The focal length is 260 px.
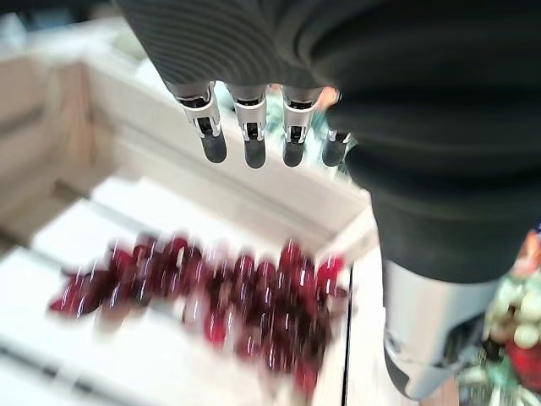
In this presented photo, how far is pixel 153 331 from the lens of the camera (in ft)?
0.725

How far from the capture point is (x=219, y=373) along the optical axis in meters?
0.223

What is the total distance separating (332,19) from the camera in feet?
0.144

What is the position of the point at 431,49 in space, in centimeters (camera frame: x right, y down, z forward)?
(2.3, -2.5, 3.9)

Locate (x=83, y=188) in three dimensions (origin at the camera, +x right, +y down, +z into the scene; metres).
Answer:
(-0.199, -0.035, 0.278)

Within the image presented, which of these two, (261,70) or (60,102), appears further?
(60,102)

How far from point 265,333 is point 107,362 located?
12.0 cm

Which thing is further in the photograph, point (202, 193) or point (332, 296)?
point (202, 193)

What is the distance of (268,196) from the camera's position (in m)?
0.318

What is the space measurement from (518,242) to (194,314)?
0.229 metres

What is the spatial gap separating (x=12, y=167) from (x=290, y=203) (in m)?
0.262

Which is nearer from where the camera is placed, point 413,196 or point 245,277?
point 413,196

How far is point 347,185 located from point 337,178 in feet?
0.042

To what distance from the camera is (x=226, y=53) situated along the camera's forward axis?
0.067 metres

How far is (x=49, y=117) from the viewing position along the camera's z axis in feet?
0.792

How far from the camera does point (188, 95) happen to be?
107mm

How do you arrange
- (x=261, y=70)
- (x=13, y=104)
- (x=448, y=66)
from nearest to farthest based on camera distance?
1. (x=448, y=66)
2. (x=261, y=70)
3. (x=13, y=104)

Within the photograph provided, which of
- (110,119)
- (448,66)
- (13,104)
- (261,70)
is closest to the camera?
(448,66)

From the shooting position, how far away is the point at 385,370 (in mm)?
183

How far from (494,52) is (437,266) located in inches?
1.60

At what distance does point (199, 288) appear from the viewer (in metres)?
0.232

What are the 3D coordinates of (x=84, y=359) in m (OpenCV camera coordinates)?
(-0.138, 0.099, 0.193)

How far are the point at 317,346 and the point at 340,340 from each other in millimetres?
26
